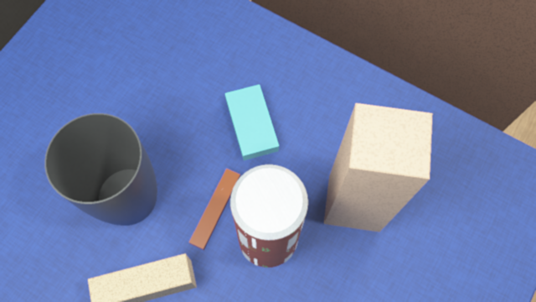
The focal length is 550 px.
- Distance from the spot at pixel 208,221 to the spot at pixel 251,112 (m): 0.112
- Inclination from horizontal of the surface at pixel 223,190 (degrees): 0
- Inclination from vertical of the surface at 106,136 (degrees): 2
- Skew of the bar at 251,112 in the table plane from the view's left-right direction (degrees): 74
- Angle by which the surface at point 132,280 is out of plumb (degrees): 90
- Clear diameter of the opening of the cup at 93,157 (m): 0.069
